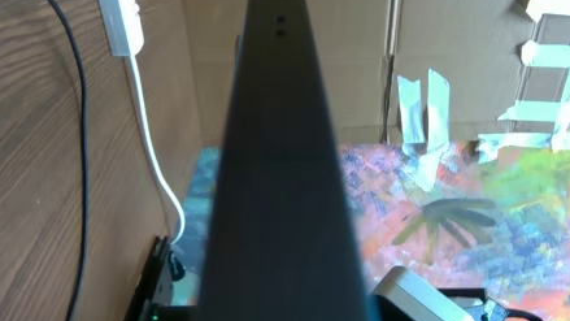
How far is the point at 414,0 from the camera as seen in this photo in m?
0.866

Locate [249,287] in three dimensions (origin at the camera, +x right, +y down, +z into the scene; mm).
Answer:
(-4, 14, 45)

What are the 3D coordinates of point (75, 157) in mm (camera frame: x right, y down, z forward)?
(-205, -3, 411)

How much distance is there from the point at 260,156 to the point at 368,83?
3.036 feet

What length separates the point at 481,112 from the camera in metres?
1.002

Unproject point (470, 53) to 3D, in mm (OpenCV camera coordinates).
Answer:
(410, -235, 929)

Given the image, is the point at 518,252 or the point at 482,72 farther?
the point at 518,252

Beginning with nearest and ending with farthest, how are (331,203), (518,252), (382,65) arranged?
(331,203), (382,65), (518,252)

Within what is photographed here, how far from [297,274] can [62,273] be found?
1.326 feet

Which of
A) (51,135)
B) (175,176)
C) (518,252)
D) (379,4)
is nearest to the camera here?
(51,135)

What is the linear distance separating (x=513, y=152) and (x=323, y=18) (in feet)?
1.975

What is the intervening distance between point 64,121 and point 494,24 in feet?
2.852

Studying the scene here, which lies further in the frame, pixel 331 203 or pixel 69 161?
pixel 69 161

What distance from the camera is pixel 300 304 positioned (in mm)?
44

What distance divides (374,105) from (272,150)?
94.6 centimetres

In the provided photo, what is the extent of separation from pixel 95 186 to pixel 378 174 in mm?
769

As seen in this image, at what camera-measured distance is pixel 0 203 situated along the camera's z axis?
30.2cm

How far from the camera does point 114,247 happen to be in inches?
19.47

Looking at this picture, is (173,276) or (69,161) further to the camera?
(173,276)

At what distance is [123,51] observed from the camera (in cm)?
50.0

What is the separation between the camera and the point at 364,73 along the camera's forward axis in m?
0.937

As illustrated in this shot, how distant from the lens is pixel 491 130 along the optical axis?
1030mm

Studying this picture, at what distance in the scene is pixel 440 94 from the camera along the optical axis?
3.186 ft
